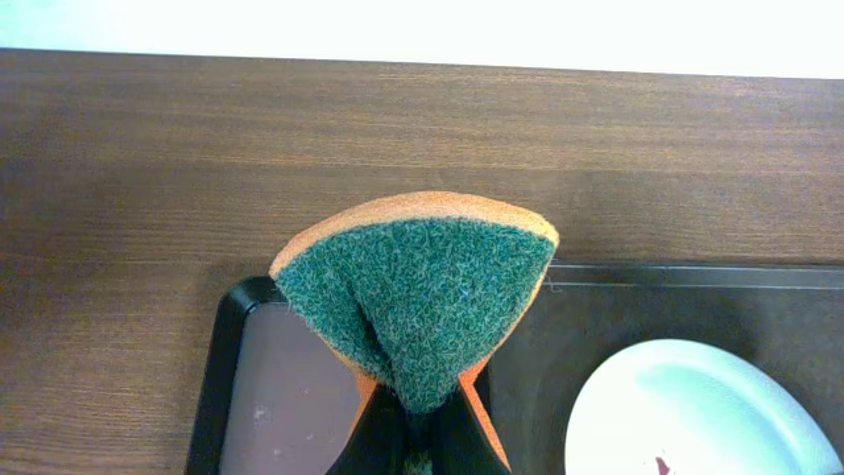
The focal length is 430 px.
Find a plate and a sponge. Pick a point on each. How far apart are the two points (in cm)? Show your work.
Plate: pixel (681, 413), depth: about 31.3 cm
Sponge: pixel (409, 277), depth: about 7.0 cm
Offset in the image plane: about 22.7 cm
Depth offset = 31.3 - 7.0 = 24.3 cm
Straight-line distance = sqrt(offset in the image plane^2 + depth offset^2) = sqrt(22.7^2 + 24.3^2) = 33.3 cm
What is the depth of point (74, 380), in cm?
31.2
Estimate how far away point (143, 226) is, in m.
0.374
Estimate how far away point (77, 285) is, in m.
0.346
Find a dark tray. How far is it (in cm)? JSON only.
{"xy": [762, 312], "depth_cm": 35.7}
